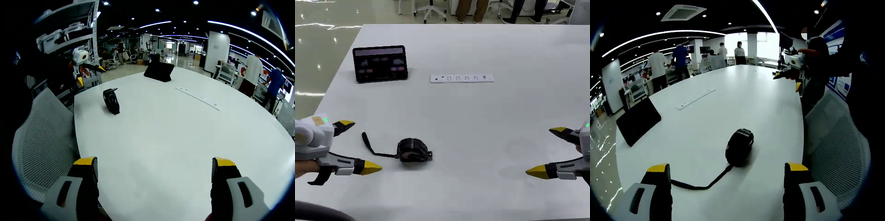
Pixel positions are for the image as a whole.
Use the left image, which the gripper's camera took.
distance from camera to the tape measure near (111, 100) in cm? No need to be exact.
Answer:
approx. 36 cm
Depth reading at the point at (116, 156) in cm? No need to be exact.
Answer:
approx. 24 cm
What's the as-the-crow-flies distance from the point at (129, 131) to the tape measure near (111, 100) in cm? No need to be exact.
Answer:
approx. 14 cm
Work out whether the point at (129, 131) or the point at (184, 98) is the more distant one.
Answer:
the point at (184, 98)
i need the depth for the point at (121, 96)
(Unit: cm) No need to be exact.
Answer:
approx. 51 cm
